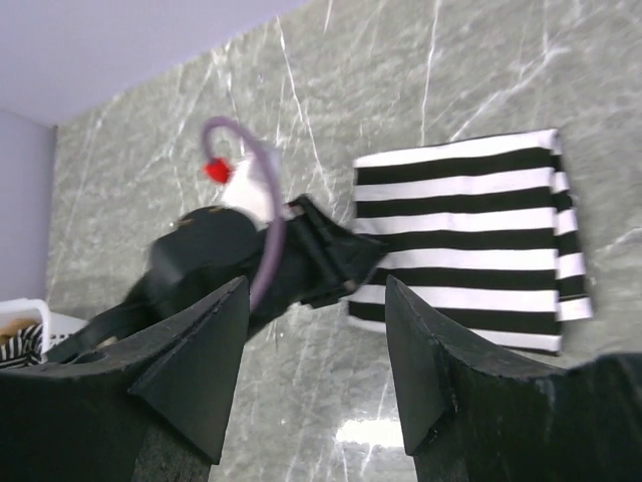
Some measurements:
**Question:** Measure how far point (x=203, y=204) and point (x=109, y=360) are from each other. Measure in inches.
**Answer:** About 20.7 in apart.

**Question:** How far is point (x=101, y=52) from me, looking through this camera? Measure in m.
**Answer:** 0.619 m from the camera.

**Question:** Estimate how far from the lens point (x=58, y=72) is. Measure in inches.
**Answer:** I'd say 26.0 in.

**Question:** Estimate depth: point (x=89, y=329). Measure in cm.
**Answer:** Roughly 25.3 cm.

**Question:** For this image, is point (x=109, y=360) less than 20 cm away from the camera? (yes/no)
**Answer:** Yes.

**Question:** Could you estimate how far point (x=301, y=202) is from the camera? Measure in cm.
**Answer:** Close to 34.5 cm.

